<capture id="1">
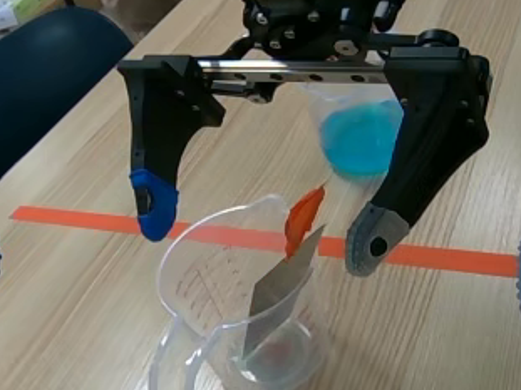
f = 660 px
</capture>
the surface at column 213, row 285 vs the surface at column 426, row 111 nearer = the surface at column 426, row 111
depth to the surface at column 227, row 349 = 35.8 cm
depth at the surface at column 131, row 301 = 49.3 cm
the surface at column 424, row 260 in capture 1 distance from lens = 45.2 cm
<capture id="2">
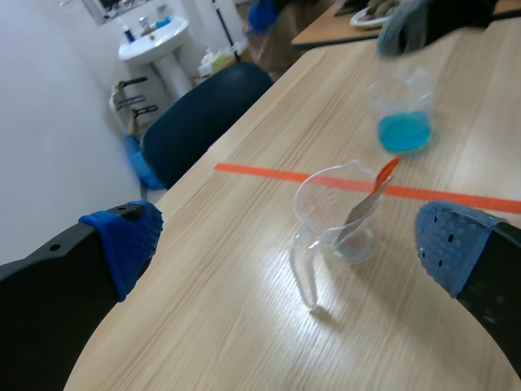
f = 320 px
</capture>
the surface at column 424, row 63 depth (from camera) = 64.4 cm
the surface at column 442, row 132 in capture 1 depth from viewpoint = 26.4 cm
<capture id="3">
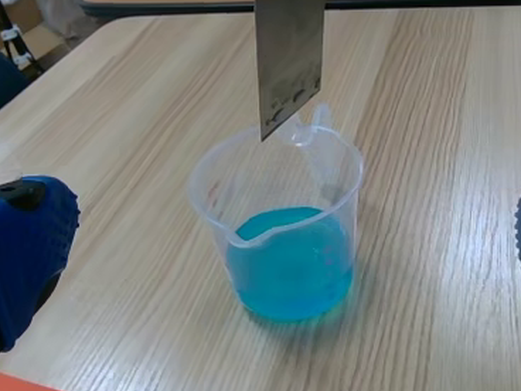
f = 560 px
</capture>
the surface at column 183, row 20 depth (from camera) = 71.7 cm
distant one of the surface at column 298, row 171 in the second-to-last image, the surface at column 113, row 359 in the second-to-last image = the surface at column 298, row 171 in the second-to-last image
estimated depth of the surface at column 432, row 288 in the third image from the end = 43.0 cm
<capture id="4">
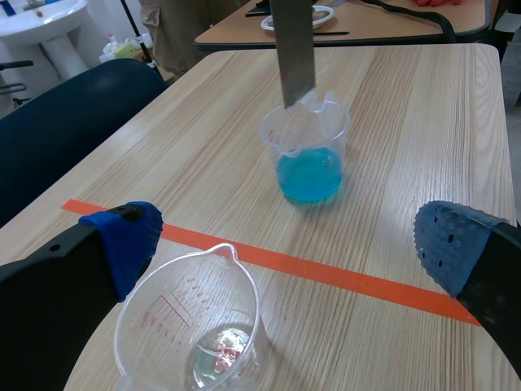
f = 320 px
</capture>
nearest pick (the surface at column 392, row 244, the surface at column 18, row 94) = the surface at column 392, row 244
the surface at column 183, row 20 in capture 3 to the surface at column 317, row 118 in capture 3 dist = 43.8 cm
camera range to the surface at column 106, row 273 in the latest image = 8.8 cm
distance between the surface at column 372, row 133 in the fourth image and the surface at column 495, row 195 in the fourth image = 16.6 cm
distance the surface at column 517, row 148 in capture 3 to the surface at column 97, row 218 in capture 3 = 32.2 cm
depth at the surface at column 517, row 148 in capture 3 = 41.3 cm
